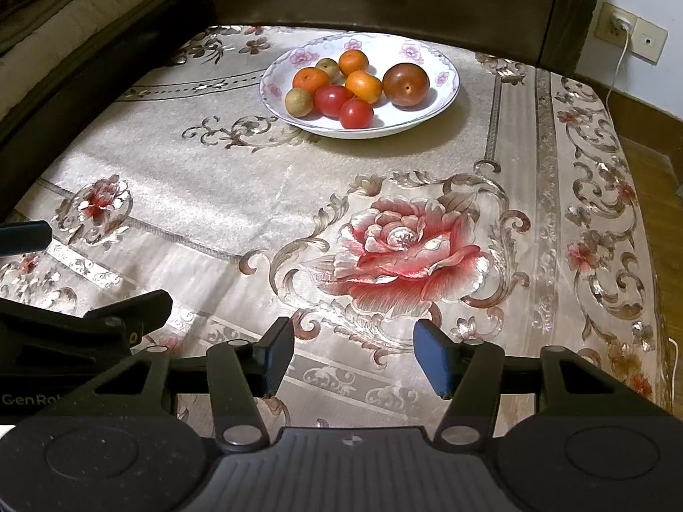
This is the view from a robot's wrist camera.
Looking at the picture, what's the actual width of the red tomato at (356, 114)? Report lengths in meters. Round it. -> 0.03m.
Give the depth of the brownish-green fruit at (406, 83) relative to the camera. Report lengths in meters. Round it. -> 0.29m.
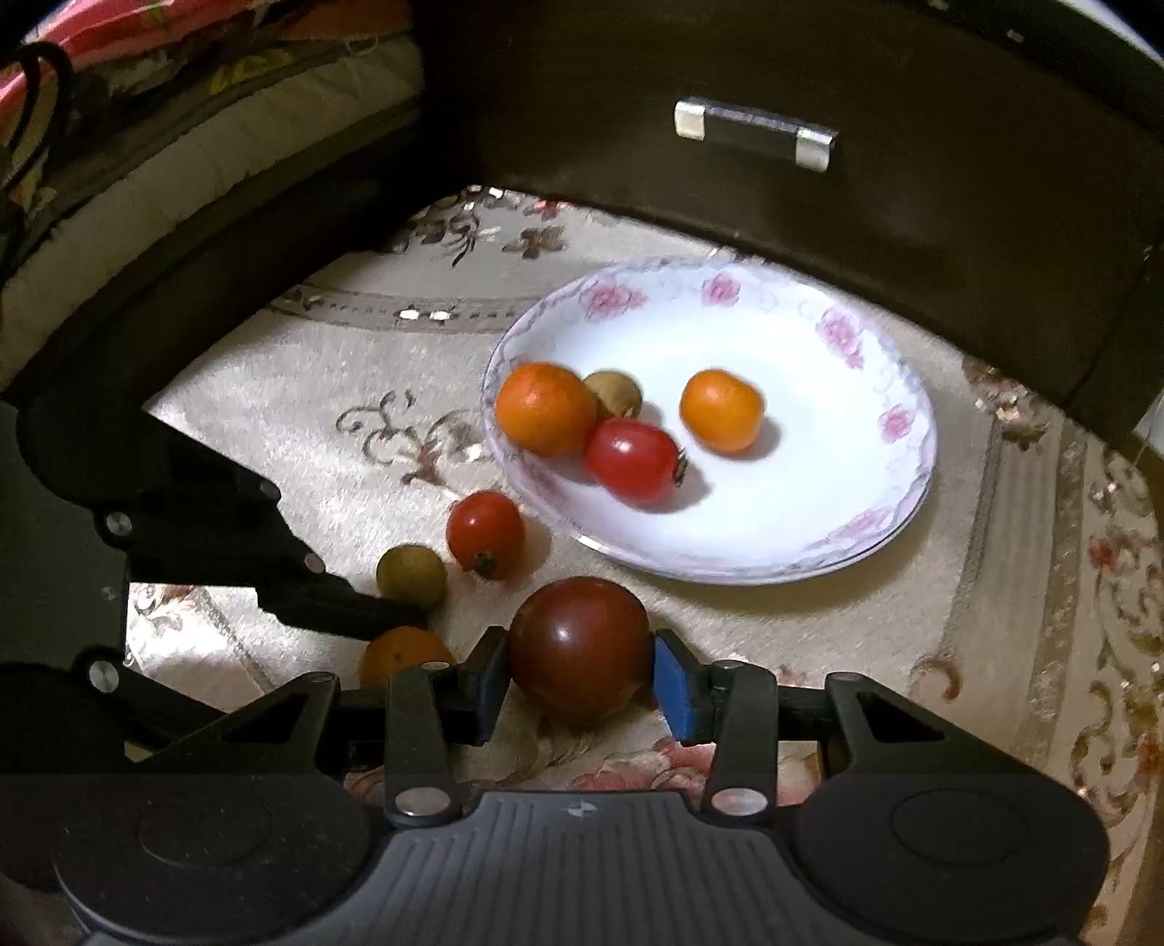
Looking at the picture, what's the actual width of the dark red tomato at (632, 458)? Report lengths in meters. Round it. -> 0.03m.
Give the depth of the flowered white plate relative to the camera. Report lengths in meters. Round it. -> 0.20m.
